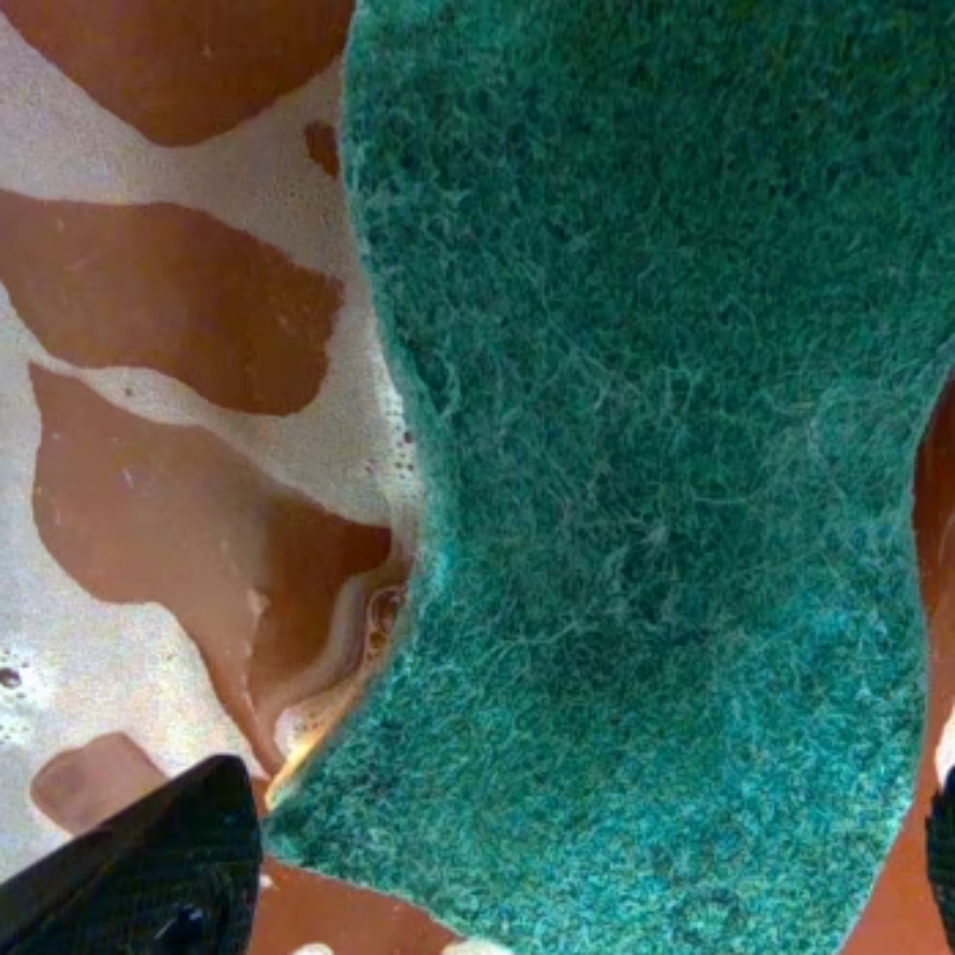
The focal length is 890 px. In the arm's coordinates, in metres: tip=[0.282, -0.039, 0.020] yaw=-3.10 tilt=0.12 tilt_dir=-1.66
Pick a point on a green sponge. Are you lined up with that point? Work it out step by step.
Green sponge: pixel (644, 469)
Where the gripper would land: (587, 809)
Offset right in the image ≈ 0.005 m
Offset up in the image ≈ 0.039 m
Image right, in the arm's axes = (cos(yaw), sin(yaw)) = (cos(-3.10), sin(-3.10)) = (-0.999, -0.042)
Image up, in the arm's axes = (-sin(yaw), cos(yaw)) = (0.042, -0.999)
Move = offset right × image right + offset up × image up = 0.005 × (-0.999, -0.042) + 0.039 × (0.042, -0.999) = (-0.003, -0.039) m
Goal = tip + move = (0.282, -0.039) + (-0.003, -0.039) = (0.279, -0.078) m
Distance to move = √((-0.003)² + (-0.039)²) = 0.039 m
Lined up (within 0.02 m)? 0.039 ≥ 0.02, so no
